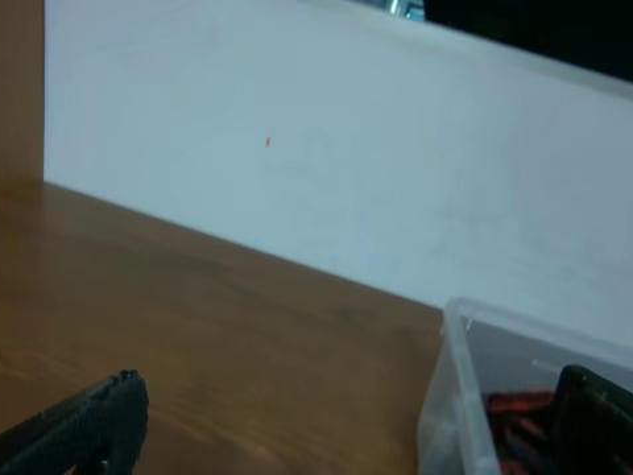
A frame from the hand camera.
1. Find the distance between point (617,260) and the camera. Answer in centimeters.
56.4 cm
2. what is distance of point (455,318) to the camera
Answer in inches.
13.6 in
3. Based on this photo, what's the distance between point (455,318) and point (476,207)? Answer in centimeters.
27.9 cm
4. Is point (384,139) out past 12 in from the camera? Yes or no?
yes
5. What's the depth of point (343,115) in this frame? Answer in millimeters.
578 mm
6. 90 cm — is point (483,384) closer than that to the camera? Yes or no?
yes
